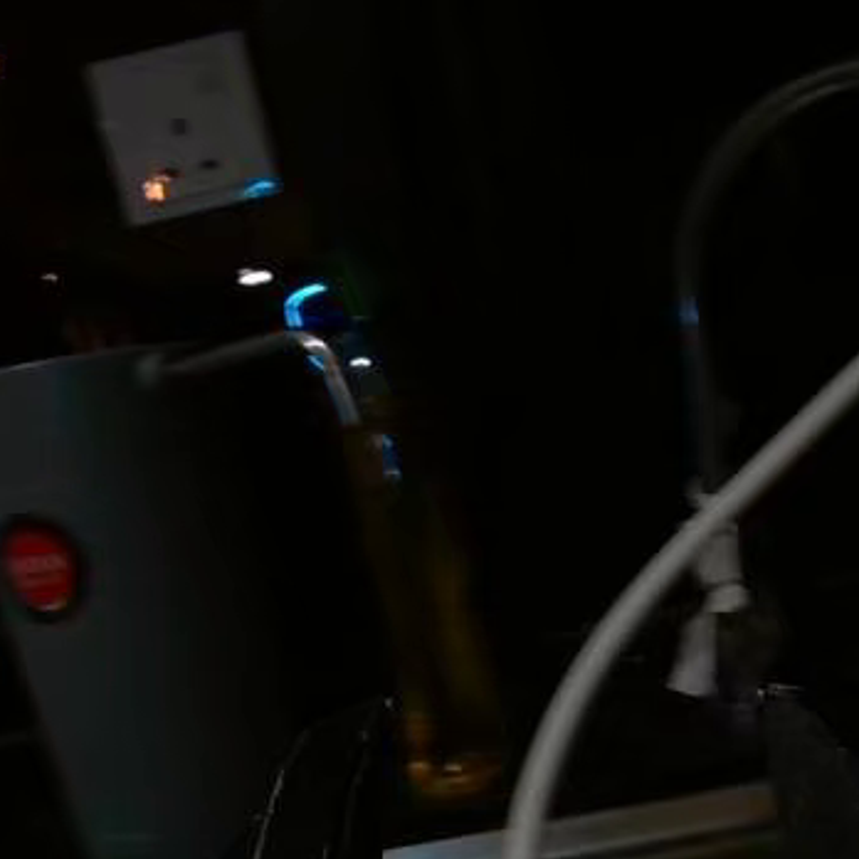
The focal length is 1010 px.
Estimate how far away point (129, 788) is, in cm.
44.4
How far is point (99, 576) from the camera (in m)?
0.42
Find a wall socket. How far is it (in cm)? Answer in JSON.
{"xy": [181, 117], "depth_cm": 52.5}
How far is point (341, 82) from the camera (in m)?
0.52
